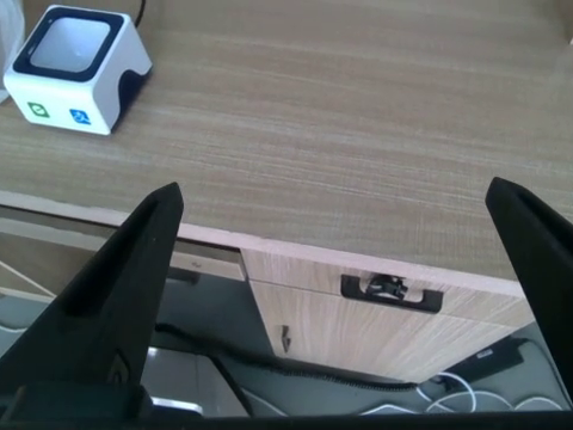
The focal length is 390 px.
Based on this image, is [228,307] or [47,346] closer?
[47,346]

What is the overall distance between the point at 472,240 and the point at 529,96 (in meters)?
0.221

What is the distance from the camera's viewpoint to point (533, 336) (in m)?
1.000

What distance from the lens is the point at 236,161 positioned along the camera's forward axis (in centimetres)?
38.8

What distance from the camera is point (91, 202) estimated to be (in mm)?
359

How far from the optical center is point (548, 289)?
94 mm

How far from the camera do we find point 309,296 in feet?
1.628

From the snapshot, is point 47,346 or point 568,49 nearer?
point 47,346

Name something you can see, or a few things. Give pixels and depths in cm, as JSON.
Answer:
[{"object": "small black latch", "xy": [390, 287], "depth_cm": 38.8}]

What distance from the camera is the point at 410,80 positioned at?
45.1 cm

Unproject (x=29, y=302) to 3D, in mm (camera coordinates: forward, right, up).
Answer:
(1015, -657, -225)

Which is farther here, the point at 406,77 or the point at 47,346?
the point at 406,77

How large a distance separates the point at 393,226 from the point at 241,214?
139mm

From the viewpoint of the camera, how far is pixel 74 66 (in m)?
0.379

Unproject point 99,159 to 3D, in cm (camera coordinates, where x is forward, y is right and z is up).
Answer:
(38.4, -18.1, 5.4)

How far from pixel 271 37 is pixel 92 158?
0.261 meters

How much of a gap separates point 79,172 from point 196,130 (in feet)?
0.385

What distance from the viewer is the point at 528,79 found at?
0.457 meters
